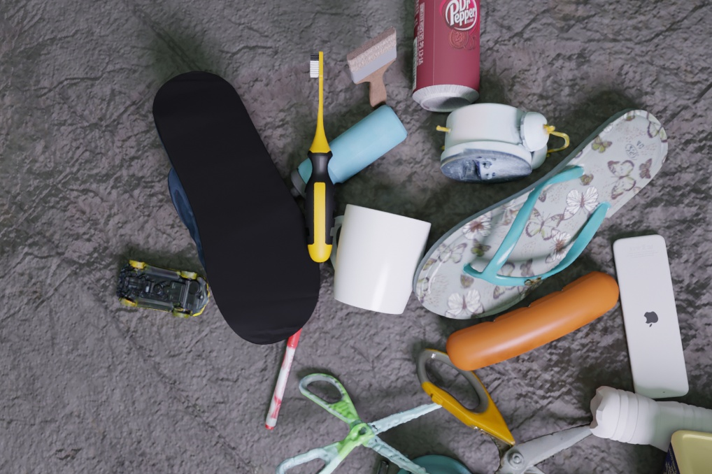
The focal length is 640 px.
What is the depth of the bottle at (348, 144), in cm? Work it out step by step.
Edges: (293, 193), (399, 118)
Real size ≈ 12.9 cm
Apparent size = √((399 − 293)² + (193 − 118)²) = 130 px
Depth = focal length × real size ÷ apparent size = 640 × 12.9 ÷ 130 = 63.5 cm
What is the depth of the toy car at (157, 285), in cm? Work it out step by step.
Edges: (118, 280), (209, 298)
Real size ≈ 9.6 cm
Apparent size = √((209 − 118)² + (298 − 280)²) = 93 px
Depth = focal length × real size ÷ apparent size = 640 × 9.6 ÷ 93 = 66.1 cm
